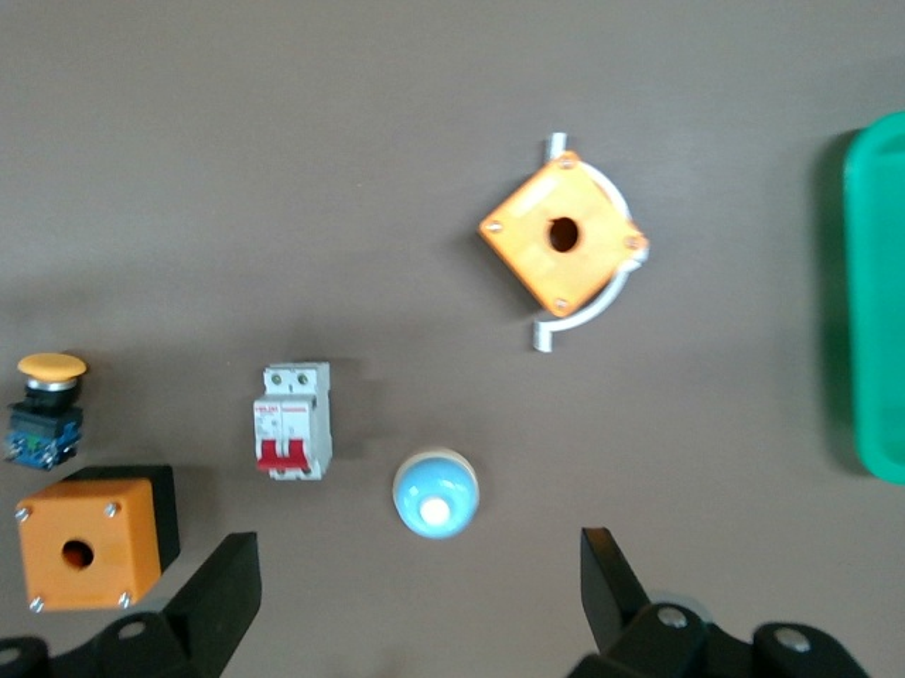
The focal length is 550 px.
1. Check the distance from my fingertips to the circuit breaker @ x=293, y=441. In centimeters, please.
20.6 centimeters.
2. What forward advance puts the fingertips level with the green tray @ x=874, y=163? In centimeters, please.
24.4 centimeters.
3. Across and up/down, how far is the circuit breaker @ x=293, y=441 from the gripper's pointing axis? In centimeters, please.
Left by 9.1 centimeters and down by 2.5 centimeters.
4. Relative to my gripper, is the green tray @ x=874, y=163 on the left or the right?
Right.
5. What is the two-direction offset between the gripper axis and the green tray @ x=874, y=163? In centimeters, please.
Right by 31.5 centimeters and up by 16.1 centimeters.
